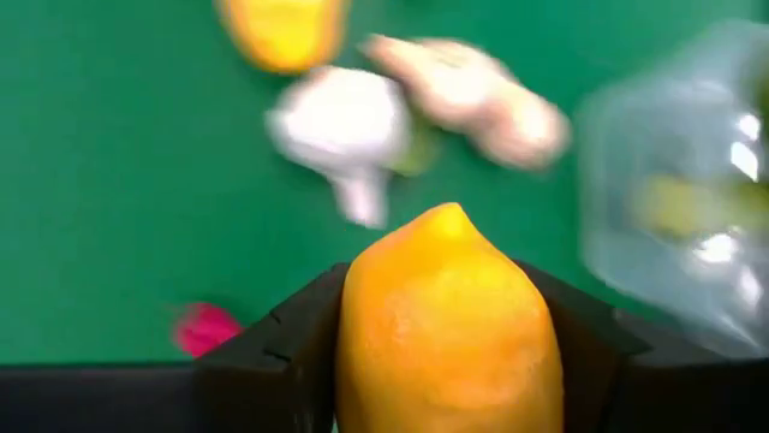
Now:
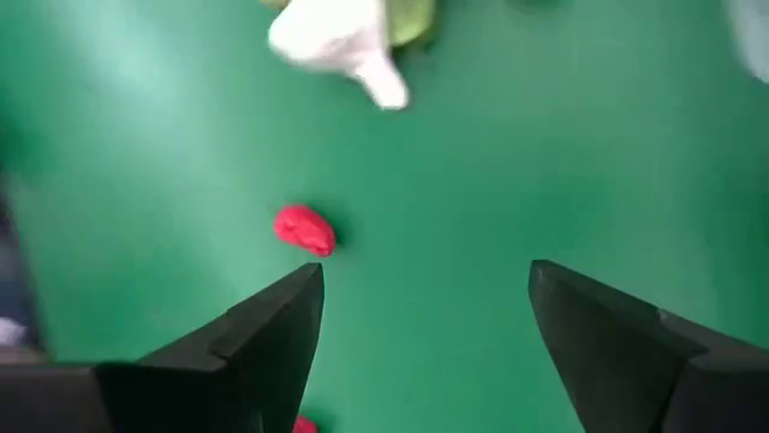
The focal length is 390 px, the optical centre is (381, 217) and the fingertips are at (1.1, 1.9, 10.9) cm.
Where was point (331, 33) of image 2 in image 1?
[337, 135]
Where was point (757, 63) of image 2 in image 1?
[602, 273]
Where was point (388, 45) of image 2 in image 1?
[386, 167]
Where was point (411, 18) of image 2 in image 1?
[414, 155]
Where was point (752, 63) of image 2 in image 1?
[598, 272]
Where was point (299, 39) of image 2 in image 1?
[309, 128]
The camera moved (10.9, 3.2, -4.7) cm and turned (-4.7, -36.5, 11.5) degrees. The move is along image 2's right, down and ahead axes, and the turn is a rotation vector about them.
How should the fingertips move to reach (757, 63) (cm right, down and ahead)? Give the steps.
Same point in image 1: (602, 273)
Lens distortion: small
Without the rotation = (602, 273) rotated by (4.7, 36.5, -11.5) degrees = (1269, 143)
Shift in x = 1269 - 757 = 512 px
Pixels from centre = 1269 - 381 = 888 px
Depth = (focal length * move right - pixels from centre * move ahead) / shift = (390 * 10.9 - 888 * (-4.7)) / 512 = (4251 - (-4173.6)) / 512 = 8424.6 / 512 = 16.5 cm
Right of the camera ≈ 16.1 cm
Down from the camera ≈ -6.6 cm
Offset = (right, down, depth) - fingertips = (16.1, -6.6, 16.5) - (1.1, 1.9, 10.9) = (15.0, -8.5, 5.6) cm
If I closed now, would that point be between the fingertips? no
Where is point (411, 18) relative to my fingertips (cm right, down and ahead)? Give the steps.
Same point in image 1: (414, 155)
Lens distortion: small
Without the rotation = (414, 155) rotated by (4.7, 36.5, -11.5) degrees = (701, 57)
Shift in x = 701 - 411 = 290 px
Pixels from centre = 701 - 381 = 320 px
Depth = (focal length * move right - pixels from centre * move ahead) / shift = (390 * 10.9 - 320 * (-4.7)) / 290 = (4251 - (-1504)) / 290 = 5755 / 290 = 19.8 cm
Right of the camera = (x - centre x) * depth / focal length = (411 - 381) * 19.8 / 390 = 1.5 cm
Down from the camera = (y - centre y) * depth / focal length = (18 - 217) * 19.8 / 390 = -10.1 cm
Offset = (right, down, depth) - fingertips = (1.5, -10.1, 19.8) - (1.1, 1.9, 10.9) = (0.4, -12.0, 8.9) cm
If I closed now, would that point be between the fingertips? no
